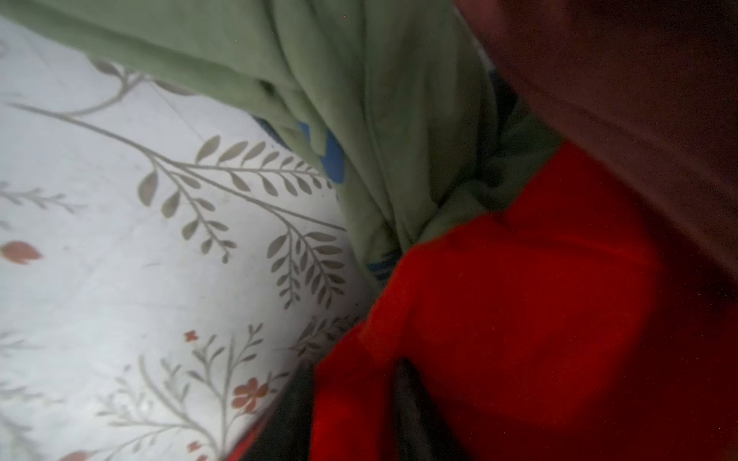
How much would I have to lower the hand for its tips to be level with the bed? Around 23 millimetres
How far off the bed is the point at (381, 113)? Around 35 millimetres
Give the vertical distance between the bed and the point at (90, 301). Around 0 millimetres
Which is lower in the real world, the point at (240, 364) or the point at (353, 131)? The point at (240, 364)
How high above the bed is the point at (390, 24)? Around 45 millimetres
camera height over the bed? Around 100 millimetres
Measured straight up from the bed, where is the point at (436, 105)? Around 40 millimetres
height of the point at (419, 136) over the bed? Around 39 millimetres
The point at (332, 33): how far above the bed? Around 36 millimetres
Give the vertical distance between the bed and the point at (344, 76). Around 34 millimetres
